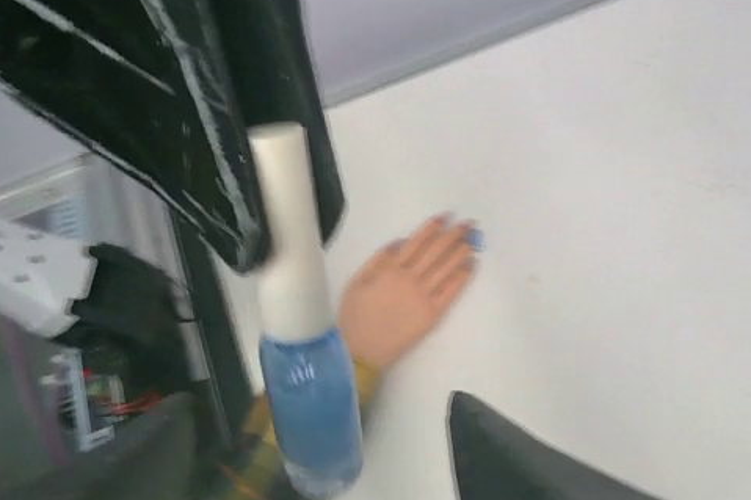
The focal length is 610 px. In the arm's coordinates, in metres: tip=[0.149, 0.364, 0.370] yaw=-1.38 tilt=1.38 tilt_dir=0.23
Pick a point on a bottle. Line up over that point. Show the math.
Bottle: at (309, 370)
Where the gripper would land: (320, 407)
Gap right in the picture ≈ 0.001 m
Gap up in the picture ≈ 0.001 m
Picture right, in the arm's axes = (cos(yaw), sin(yaw)) = (cos(-1.38), sin(-1.38)) = (0.190, -0.982)
Picture up, in the arm's axes = (-sin(yaw), cos(yaw)) = (0.982, 0.190)
Move = gap right × picture right + gap up × picture up = 0.001 × (0.190, -0.982) + 0.001 × (0.982, 0.190) = (0.001, -0.001) m
New position = tip + move = (0.149, 0.364) + (0.001, -0.001) = (0.150, 0.363) m
Distance to move = √(0.001² + (-0.001)²) = 0.001 m
Already lined up (within 0.02 m)? 0.001 < 0.02, so yes
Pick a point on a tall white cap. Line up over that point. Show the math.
Tall white cap: at (295, 303)
Where the gripper would land: (320, 407)
Gap right in the picture ≈ 0.000 m
Gap up in the picture ≈ 0.011 m
Picture right, in the arm's axes = (cos(yaw), sin(yaw)) = (cos(-1.38), sin(-1.38)) = (0.190, -0.982)
Picture up, in the arm's axes = (-sin(yaw), cos(yaw)) = (0.982, 0.190)
Move = gap right × picture right + gap up × picture up = 0.000 × (0.190, -0.982) + 0.011 × (0.982, 0.190) = (0.011, 0.002) m
New position = tip + move = (0.149, 0.364) + (0.011, 0.002) = (0.160, 0.366) m
Distance to move = √(0.011² + 0.002²) = 0.011 m
Already lined up (within 0.02 m)? 0.011 < 0.02, so yes
